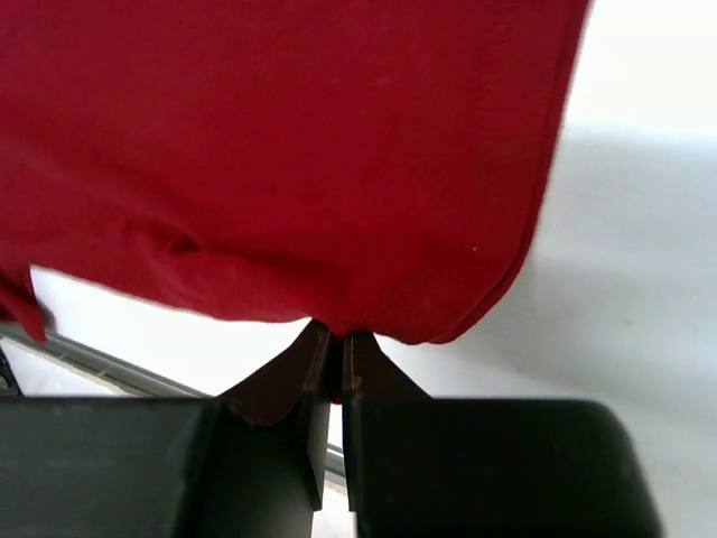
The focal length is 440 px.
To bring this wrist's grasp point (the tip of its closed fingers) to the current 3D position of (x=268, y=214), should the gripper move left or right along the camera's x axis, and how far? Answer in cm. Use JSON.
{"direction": "left", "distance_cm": 3.7}

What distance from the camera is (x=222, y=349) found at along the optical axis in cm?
29.3

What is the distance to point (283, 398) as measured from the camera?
77 mm

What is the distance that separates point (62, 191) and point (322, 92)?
205 mm

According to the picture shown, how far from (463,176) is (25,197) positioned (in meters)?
0.302

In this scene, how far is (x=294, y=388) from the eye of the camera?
8.4 centimetres

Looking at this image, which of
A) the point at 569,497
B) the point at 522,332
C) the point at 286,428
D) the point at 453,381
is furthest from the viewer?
the point at 453,381

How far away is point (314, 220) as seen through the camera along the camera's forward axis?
0.201m

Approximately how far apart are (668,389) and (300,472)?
174 millimetres

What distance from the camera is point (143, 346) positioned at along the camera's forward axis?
0.333 metres

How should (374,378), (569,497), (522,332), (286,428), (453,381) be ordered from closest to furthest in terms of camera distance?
(569,497) < (286,428) < (374,378) < (522,332) < (453,381)

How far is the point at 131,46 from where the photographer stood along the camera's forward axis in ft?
0.665

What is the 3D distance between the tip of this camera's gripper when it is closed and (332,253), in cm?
5.8

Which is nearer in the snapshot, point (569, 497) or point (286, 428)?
point (569, 497)

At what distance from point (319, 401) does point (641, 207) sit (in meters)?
0.133

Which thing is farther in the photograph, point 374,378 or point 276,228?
point 276,228

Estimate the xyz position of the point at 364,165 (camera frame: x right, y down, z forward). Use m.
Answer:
(0.002, -0.045, 0.179)

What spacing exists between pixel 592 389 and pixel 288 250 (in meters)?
0.153

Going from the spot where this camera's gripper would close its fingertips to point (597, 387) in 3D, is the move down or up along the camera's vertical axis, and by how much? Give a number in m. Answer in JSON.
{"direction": "down", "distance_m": 0.032}

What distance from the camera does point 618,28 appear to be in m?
0.135

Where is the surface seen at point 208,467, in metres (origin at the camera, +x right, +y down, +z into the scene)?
(-0.013, 0.017, 0.038)

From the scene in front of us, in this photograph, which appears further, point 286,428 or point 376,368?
point 376,368

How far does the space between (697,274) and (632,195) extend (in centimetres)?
3.7

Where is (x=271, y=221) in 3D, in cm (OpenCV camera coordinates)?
(-4.2, -2.6, 21.3)

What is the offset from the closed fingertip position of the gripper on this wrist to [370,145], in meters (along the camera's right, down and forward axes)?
(0.011, -0.069, 0.025)

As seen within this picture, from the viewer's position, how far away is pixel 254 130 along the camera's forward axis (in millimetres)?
195

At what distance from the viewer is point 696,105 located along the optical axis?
5.33 inches
